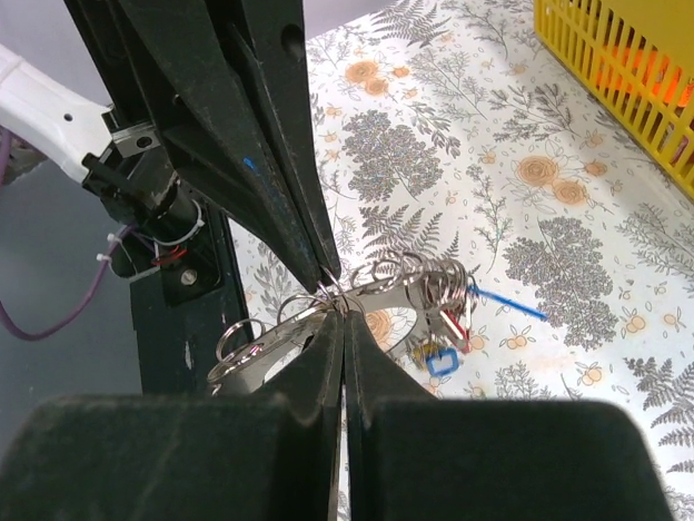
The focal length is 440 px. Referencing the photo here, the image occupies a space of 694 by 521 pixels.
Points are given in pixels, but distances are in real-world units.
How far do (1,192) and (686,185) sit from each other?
0.880 metres

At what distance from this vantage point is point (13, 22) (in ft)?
1.892

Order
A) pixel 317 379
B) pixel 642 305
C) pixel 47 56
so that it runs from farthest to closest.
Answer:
pixel 47 56, pixel 642 305, pixel 317 379

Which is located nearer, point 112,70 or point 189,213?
point 112,70

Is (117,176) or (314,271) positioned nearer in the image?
(314,271)

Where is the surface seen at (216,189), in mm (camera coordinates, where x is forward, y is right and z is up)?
(172, -51, 28)

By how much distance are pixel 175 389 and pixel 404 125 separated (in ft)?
1.282

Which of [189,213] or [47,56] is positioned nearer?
[189,213]

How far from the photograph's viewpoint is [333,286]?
162 millimetres

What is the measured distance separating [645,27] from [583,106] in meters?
0.126

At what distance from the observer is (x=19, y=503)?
0.030 m

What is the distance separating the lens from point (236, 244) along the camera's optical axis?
0.503 m

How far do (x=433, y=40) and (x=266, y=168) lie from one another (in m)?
0.548

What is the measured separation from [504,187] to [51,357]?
0.535 meters

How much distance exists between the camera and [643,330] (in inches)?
14.06

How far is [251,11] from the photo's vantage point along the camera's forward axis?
0.122 metres

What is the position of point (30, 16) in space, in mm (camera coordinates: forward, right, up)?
(578, -419, 323)

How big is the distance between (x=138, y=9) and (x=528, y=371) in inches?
14.25

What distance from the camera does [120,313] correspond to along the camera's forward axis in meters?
0.498

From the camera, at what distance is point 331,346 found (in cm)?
10.8

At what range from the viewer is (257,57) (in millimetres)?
127

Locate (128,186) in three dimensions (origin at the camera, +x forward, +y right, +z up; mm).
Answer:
(402, -201, 68)

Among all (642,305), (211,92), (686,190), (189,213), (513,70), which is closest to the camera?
(211,92)
